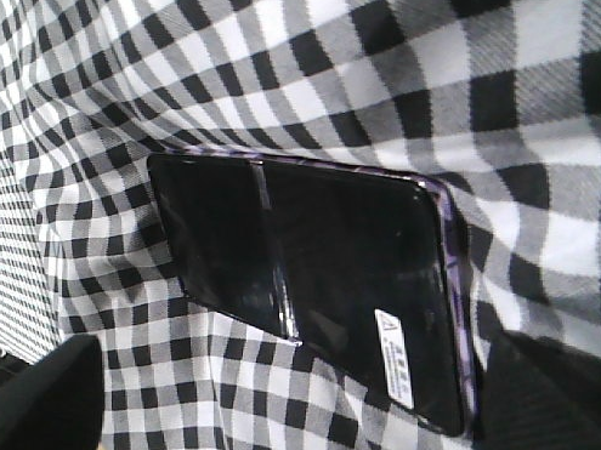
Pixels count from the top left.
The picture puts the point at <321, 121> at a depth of 145 mm.
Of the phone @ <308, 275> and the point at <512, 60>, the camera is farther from the phone @ <308, 275>.
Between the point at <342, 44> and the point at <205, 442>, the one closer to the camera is the point at <342, 44>.
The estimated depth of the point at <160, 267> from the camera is 286 mm.
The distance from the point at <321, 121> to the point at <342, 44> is 25 mm.
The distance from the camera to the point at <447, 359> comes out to 152 mm.
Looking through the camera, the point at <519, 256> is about 121 mm away.
